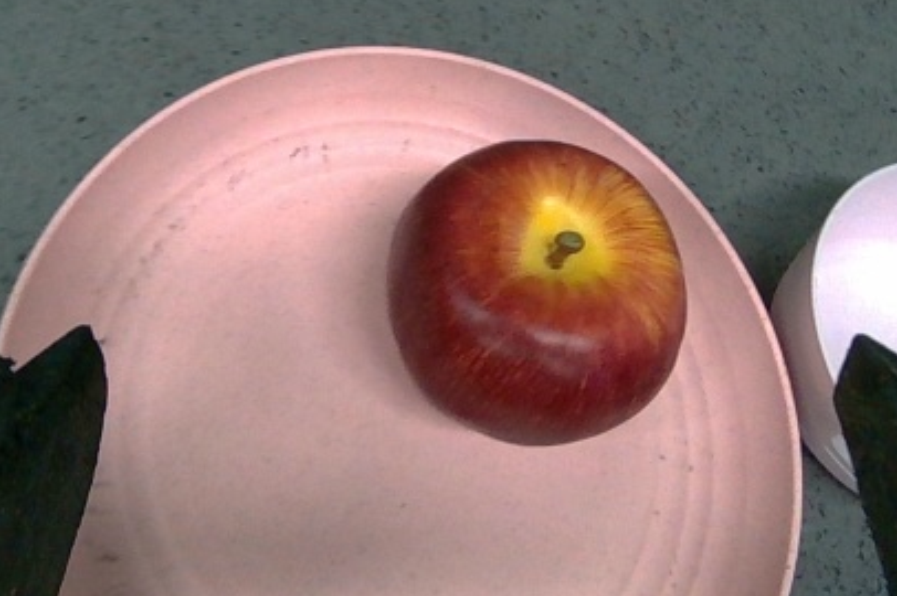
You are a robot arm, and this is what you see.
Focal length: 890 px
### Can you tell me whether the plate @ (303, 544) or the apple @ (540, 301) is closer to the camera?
apple

